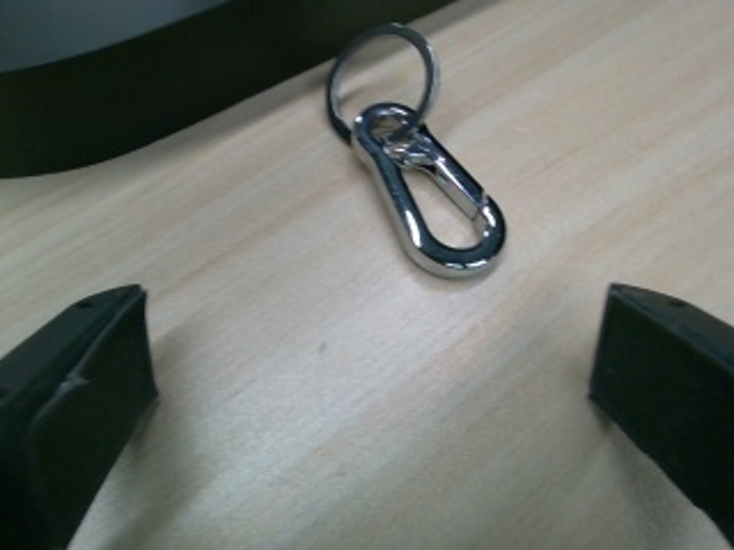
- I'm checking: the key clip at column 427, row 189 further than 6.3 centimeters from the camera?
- Yes
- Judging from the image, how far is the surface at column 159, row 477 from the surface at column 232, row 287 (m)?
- Roughly 0.041 meters
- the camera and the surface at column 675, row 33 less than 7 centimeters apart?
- No
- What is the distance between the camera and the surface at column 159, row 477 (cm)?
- Roughly 8.9 centimeters
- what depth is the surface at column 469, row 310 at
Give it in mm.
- Roughly 110 millimeters
